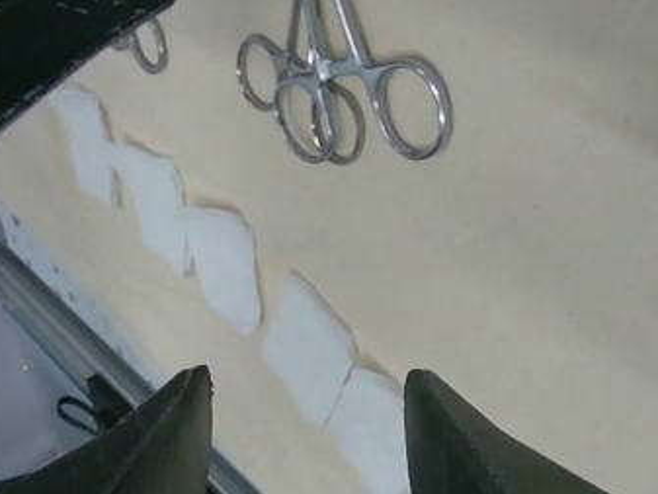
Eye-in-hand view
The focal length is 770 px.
1. Quick sanity check: the spot at (2, 475) more than 200 cm out from the camera? (Y/N)
N
2. Which of the spot at (332, 204) and the spot at (270, 407) is at the greater distance from the camera? Tell me briefly.
The spot at (270, 407) is further.
3. depth check: the spot at (381, 49) beyond the spot at (133, 455)? (Y/N)
Y
4. From the camera, how far is the spot at (149, 448) (centimetres)? Tell me briefly.
Roughly 9.9 cm from the viewpoint.
5. What's the camera depth reading for the spot at (590, 420) (centimetres)? Tell me briefly.
23.2 cm from the camera.
6. Using depth, how far is the spot at (381, 49) from the spot at (149, 448) (centimetres)? Tell me briefly.
Around 16.6 cm.
7. For the log: distance between the spot at (590, 420) and the spot at (332, 204) (centimetres)? Tell me briefly.
The distance is about 11.6 cm.
